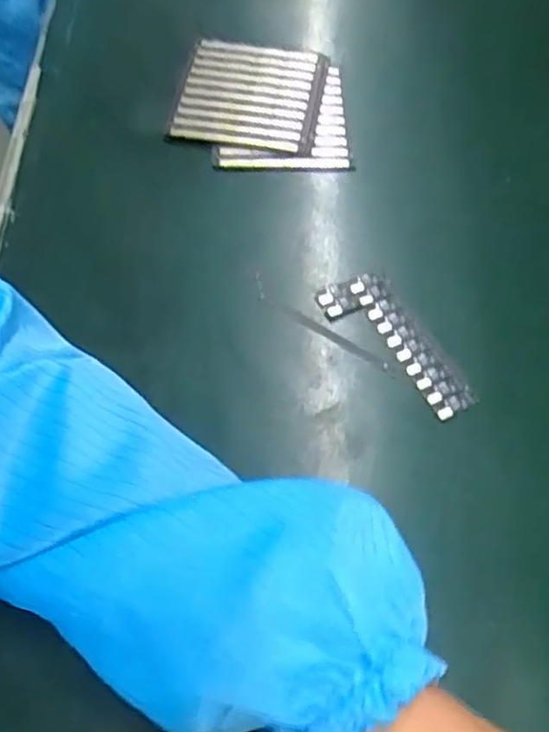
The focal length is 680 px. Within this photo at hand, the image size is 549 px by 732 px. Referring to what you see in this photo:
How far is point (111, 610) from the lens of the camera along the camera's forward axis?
211 millimetres

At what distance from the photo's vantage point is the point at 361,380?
1.155ft

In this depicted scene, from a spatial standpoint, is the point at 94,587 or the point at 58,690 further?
the point at 58,690

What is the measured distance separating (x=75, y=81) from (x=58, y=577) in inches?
14.23

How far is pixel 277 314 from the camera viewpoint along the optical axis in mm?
375

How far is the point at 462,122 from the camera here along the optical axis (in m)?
1.101

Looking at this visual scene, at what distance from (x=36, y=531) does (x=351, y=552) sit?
0.104 metres

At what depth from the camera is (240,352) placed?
36.0 centimetres

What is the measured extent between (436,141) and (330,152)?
2.475 feet

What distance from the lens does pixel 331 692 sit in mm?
179

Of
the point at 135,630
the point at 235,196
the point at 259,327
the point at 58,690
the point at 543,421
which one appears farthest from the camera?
the point at 235,196

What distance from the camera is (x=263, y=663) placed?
0.579 ft

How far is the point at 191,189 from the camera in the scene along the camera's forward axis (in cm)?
44.2

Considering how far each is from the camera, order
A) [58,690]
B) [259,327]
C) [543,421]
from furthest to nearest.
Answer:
[259,327], [543,421], [58,690]

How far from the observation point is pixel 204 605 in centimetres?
19.0

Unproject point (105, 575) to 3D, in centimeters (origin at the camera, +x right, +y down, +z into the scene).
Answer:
(-5.3, 6.8, 21.4)

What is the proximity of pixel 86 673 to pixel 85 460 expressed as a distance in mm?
93

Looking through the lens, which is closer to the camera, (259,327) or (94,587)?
(94,587)

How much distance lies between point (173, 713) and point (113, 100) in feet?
1.313

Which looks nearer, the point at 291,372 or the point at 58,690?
the point at 58,690

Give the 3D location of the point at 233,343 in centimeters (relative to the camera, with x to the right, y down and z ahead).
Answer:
(-2.0, -0.8, 36.3)

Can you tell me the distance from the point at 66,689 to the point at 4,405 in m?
0.113

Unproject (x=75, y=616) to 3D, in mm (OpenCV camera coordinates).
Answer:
(-66, 84, 224)
